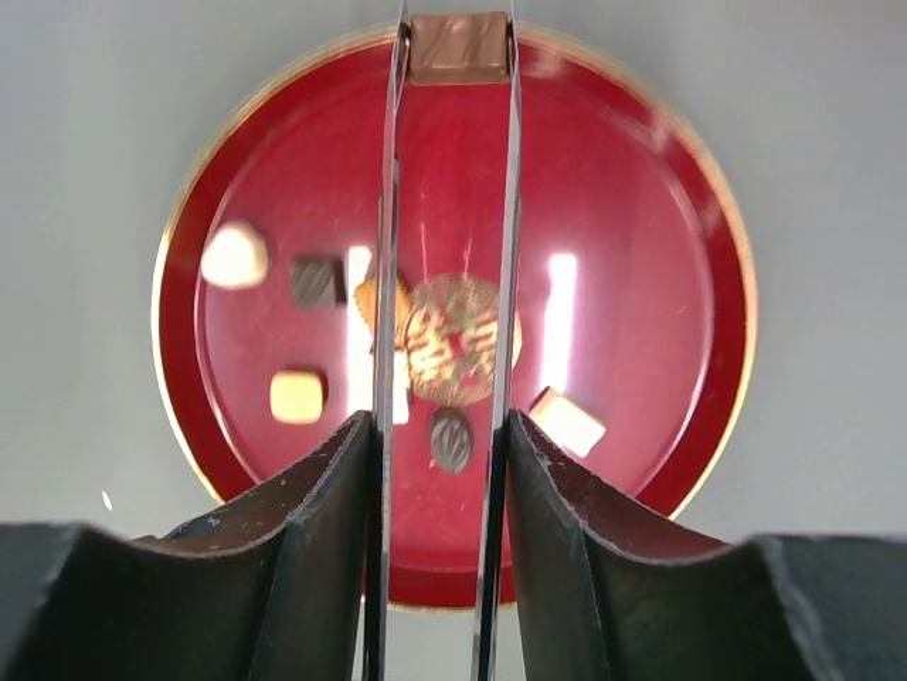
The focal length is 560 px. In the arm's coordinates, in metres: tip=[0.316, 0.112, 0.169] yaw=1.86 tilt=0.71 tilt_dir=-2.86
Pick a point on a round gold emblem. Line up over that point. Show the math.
Round gold emblem: pixel (451, 327)
Going straight down, the gripper lands at: (441, 336)
Gap right in the picture ≈ 0.006 m
Gap up in the picture ≈ 0.006 m
Picture right, in the arm's axes = (cos(yaw), sin(yaw)) = (cos(1.86), sin(1.86)) = (-0.285, 0.958)
Picture up, in the arm's axes = (-sin(yaw), cos(yaw)) = (-0.958, -0.285)
Move = gap right · picture right + gap up · picture up = 0.006 · (-0.285, 0.958) + 0.006 · (-0.958, -0.285) = (-0.007, 0.004) m
New position = tip + move = (0.316, 0.112) + (-0.007, 0.004) = (0.309, 0.116) m
Distance to move = √((-0.007)² + 0.004²) = 0.008 m
Lined up to begin with (within 0.02 m)? 0.008 < 0.02, so yes
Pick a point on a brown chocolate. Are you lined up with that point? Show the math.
Brown chocolate: pixel (455, 48)
Going straight down, the gripper lands at: (441, 336)
Gap right in the picture ≈ 0.004 m
Gap up in the picture ≈ 0.097 m
Picture right, in the arm's axes = (cos(yaw), sin(yaw)) = (cos(1.86), sin(1.86)) = (-0.285, 0.958)
Picture up, in the arm's axes = (-sin(yaw), cos(yaw)) = (-0.958, -0.285)
Move = gap right · picture right + gap up · picture up = 0.004 · (-0.285, 0.958) + 0.097 · (-0.958, -0.285) = (-0.094, -0.024) m
New position = tip + move = (0.316, 0.112) + (-0.094, -0.024) = (0.222, 0.088) m
Distance to move = √((-0.094)² + (-0.024)²) = 0.097 m
Lined up (within 0.02 m)? 0.097 ≥ 0.02, so no
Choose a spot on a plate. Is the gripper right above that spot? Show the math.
Plate: pixel (638, 291)
Going straight down, the gripper lands at: (441, 336)
Gap right in the picture ≈ 0.107 m
Gap up in the picture ≈ 0.026 m
Picture right, in the arm's axes = (cos(yaw), sin(yaw)) = (cos(1.86), sin(1.86)) = (-0.285, 0.958)
Picture up, in the arm's axes = (-sin(yaw), cos(yaw)) = (-0.958, -0.285)
Move = gap right · picture right + gap up · picture up = 0.107 · (-0.285, 0.958) + 0.026 · (-0.958, -0.285) = (-0.055, 0.095) m
New position = tip + move = (0.316, 0.112) + (-0.055, 0.095) = (0.261, 0.207) m
Distance to move = √((-0.055)² + 0.095²) = 0.110 m
Lined up (within 0.02 m)? 0.110 ≥ 0.02, so no
